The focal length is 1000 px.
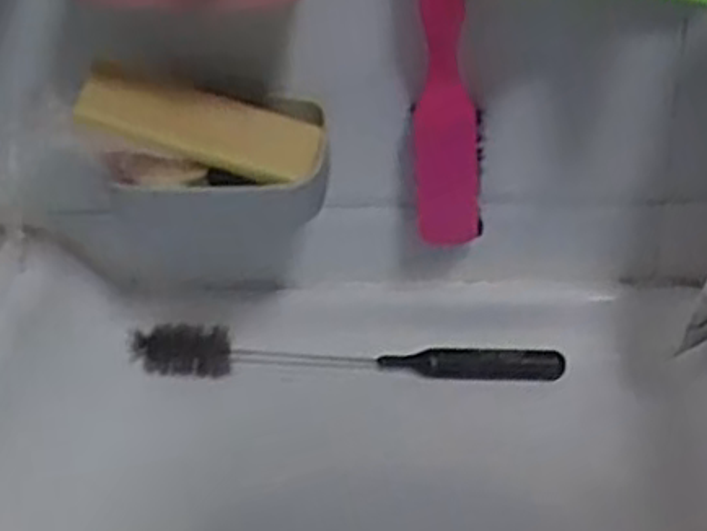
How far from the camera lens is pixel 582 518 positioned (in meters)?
0.65

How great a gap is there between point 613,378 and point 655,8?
9.67 inches

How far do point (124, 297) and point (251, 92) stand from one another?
0.567 feet

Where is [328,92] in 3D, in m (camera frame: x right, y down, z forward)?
(-0.016, -0.107, 0.615)

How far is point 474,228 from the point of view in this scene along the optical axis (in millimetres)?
651

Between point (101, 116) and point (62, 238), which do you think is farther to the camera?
point (62, 238)

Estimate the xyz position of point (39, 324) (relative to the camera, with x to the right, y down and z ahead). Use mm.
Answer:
(-203, 38, 669)

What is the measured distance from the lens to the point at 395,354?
26.95 inches

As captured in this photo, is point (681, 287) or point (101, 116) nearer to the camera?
point (101, 116)

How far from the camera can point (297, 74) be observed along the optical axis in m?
0.59

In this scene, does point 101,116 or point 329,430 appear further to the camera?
point 329,430

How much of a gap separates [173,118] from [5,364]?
20.7cm

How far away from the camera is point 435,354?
677 mm

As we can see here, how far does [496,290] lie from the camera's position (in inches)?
27.30

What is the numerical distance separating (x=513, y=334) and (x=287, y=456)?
17.3 centimetres

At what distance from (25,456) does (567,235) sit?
376 millimetres

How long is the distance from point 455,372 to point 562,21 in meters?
0.24

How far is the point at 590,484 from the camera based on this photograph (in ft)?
2.14

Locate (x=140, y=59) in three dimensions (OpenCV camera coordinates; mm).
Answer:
(-121, -118, 578)

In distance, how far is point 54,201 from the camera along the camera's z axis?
682 mm

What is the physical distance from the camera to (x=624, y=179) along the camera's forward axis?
0.65 metres
